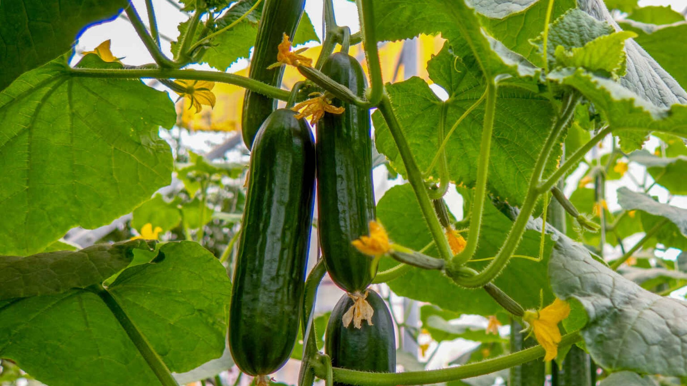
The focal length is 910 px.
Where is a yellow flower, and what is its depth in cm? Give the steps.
Location: (548, 325)
Endpoints: (544, 360), (554, 300)
Apparent span = √((554 − 544)² + (360 − 300)²) = 61 px
Real span ≈ 3.4 cm
Depth = focal length × real span ÷ apparent span = 910 × 3.4 ÷ 61 = 50.7 cm
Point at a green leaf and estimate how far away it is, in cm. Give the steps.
Location: (466, 138)
Endpoints: (391, 101), (558, 156)
Apparent span = √((558 − 391)² + (156 − 101)²) = 176 px
Real span ≈ 12.2 cm
Depth = focal length × real span ÷ apparent span = 910 × 12.2 ÷ 176 = 63.1 cm
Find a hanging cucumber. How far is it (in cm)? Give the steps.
Location: (272, 245)
Endpoints: (257, 374), (288, 110)
Apparent span = √((288 − 257)² + (374 − 110)²) = 266 px
Real span ≈ 15.9 cm
Depth = focal length × real span ÷ apparent span = 910 × 15.9 ÷ 266 = 54.4 cm
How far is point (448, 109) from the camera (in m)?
0.648
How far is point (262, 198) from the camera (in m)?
0.547
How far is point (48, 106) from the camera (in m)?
0.654
